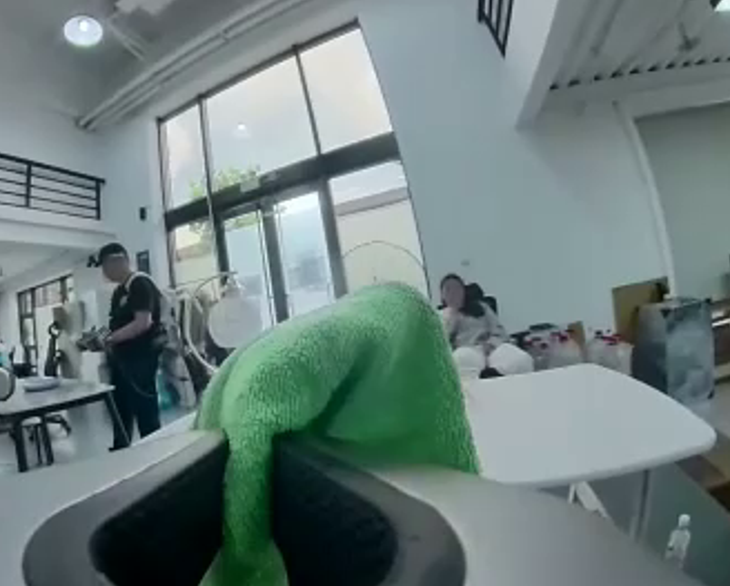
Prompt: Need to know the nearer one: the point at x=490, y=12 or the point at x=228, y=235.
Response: The point at x=490, y=12

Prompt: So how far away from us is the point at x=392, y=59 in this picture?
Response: 11.7 ft

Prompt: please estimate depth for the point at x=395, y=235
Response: 12.8 ft

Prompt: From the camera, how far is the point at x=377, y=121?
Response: 12.8 ft

